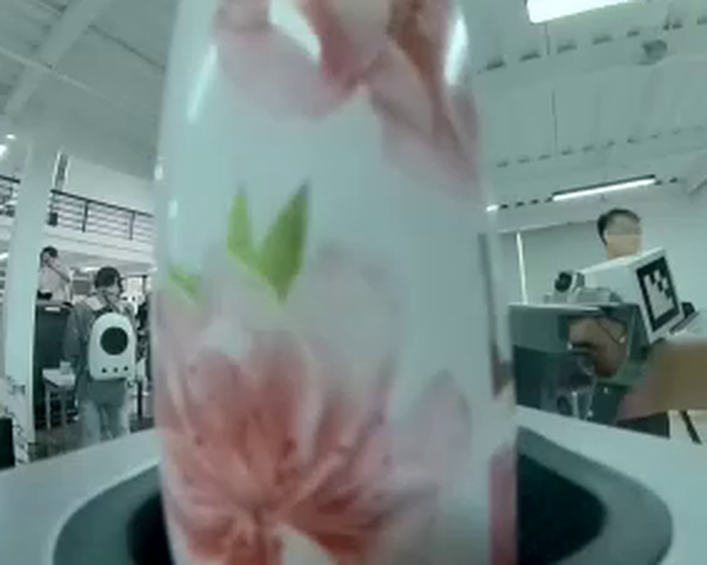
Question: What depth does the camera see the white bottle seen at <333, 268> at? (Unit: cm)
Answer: Approximately 5.7cm.

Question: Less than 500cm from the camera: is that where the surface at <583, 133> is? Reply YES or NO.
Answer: YES

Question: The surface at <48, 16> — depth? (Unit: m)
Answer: The depth is 1.497m.

